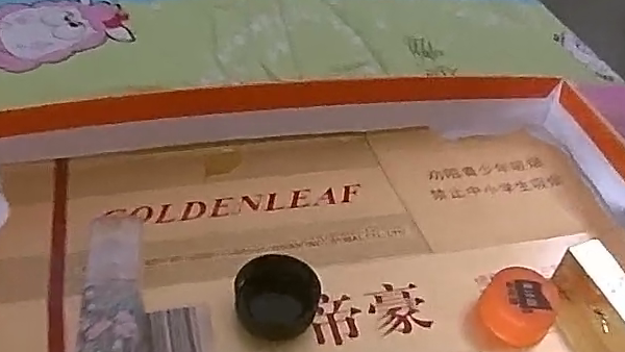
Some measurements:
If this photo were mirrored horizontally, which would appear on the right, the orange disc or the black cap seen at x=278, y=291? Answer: the black cap
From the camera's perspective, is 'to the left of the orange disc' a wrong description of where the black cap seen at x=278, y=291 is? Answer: no
